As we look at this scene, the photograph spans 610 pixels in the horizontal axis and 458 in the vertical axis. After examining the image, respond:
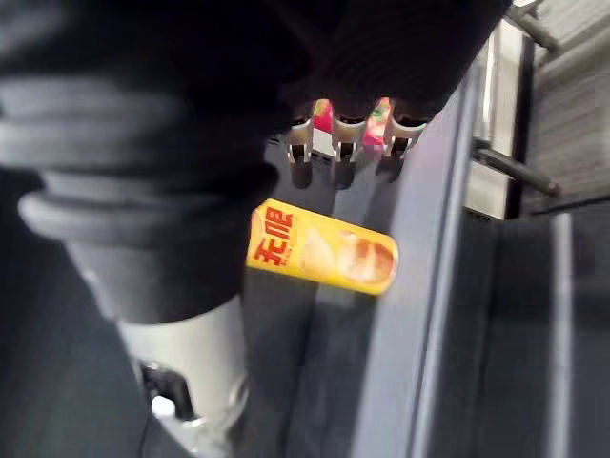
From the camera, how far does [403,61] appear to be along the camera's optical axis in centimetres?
6.2

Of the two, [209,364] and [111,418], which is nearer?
[209,364]

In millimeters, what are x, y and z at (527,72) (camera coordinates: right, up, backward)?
(658, 473, -817)

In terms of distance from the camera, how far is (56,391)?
12.67 inches

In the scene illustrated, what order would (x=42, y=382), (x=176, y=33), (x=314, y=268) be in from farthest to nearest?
1. (x=42, y=382)
2. (x=314, y=268)
3. (x=176, y=33)

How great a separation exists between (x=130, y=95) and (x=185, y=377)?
0.07 meters

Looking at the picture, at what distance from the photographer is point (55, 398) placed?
1.053 ft

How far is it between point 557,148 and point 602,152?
4.15 inches

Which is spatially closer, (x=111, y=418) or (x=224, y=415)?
(x=224, y=415)

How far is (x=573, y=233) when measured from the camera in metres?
0.48

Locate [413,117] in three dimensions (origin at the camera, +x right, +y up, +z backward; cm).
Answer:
(4.2, 4.3, -10.4)

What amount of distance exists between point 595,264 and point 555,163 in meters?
0.38

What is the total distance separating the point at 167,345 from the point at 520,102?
106.8 cm

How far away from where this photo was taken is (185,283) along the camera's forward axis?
0.221ft

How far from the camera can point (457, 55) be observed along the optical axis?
6.2 cm

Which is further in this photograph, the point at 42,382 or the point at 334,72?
the point at 42,382

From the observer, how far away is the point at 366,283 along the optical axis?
0.26 meters

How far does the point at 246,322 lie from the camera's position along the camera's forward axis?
412 millimetres

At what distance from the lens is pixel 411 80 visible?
6.7 centimetres

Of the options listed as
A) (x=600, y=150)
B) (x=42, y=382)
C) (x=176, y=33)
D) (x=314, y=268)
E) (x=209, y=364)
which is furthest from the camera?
(x=600, y=150)

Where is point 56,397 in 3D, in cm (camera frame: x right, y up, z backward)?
(-27.4, -18.2, -32.1)

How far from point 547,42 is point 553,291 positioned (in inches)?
29.17
